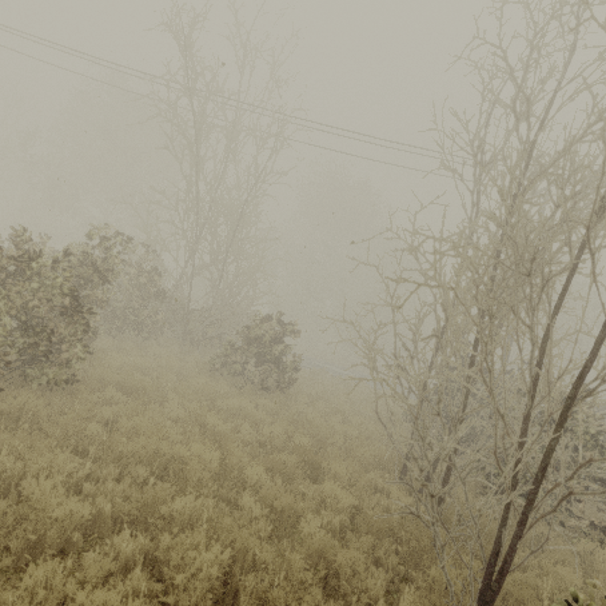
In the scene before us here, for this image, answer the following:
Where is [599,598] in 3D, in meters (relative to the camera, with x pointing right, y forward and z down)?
(4.79, 7.00, 4.70)

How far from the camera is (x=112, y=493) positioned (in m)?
5.88

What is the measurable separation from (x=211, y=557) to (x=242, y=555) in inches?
32.7

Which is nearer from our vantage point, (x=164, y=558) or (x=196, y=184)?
(x=164, y=558)

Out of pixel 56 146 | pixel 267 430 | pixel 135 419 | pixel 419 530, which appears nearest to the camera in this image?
pixel 419 530

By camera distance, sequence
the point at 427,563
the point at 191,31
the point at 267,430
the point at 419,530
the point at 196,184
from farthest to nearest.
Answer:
the point at 196,184, the point at 191,31, the point at 267,430, the point at 419,530, the point at 427,563

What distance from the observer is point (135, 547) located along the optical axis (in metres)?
4.86

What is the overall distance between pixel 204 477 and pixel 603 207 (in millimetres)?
6557

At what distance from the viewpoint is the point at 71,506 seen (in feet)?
16.1

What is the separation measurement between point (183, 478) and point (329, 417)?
23.5 feet

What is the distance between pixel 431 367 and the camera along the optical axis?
9.58 m

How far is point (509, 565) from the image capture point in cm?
481

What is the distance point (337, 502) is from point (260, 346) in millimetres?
7632

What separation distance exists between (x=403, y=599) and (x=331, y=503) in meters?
1.88

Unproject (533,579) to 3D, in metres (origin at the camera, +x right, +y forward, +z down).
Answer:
(3.44, 6.51, 4.06)

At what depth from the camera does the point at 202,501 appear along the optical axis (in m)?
6.27

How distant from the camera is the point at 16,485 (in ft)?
18.5

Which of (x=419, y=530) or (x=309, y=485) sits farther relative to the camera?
(x=309, y=485)

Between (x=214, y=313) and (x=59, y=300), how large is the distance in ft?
36.9

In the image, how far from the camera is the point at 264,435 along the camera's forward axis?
9.78 metres
